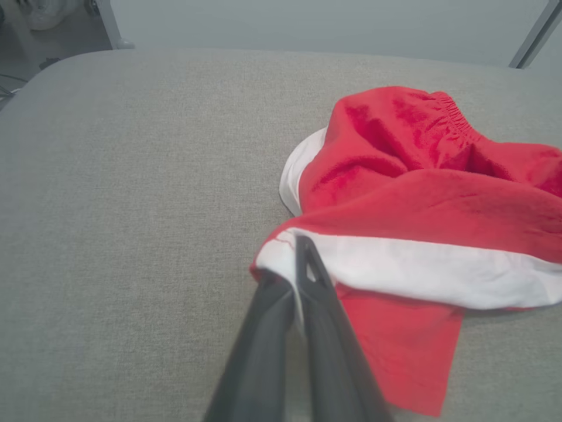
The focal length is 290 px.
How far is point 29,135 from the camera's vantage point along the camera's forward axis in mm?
269

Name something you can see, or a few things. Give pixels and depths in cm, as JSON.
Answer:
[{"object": "garment", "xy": [452, 200], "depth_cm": 14.9}]

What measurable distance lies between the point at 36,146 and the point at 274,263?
28.4 cm

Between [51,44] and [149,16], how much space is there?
2.920 feet

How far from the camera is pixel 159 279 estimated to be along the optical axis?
19.2cm

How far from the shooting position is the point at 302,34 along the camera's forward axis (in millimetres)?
629

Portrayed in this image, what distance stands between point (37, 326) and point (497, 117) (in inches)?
17.74

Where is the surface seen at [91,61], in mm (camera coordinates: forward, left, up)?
(350, 229, 181)

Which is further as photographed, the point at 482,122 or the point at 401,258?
the point at 482,122

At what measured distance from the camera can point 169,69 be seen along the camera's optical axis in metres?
0.34

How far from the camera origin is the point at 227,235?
0.687 feet

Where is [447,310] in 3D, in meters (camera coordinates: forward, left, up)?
(0.164, -0.097, -0.059)

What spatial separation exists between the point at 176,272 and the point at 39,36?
1.56m

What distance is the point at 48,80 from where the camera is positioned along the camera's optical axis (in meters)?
0.33

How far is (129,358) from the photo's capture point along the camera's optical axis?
6.63 inches

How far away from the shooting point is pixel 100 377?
0.537 feet

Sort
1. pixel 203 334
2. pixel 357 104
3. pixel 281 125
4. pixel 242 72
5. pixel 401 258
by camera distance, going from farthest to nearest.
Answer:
1. pixel 242 72
2. pixel 281 125
3. pixel 357 104
4. pixel 203 334
5. pixel 401 258
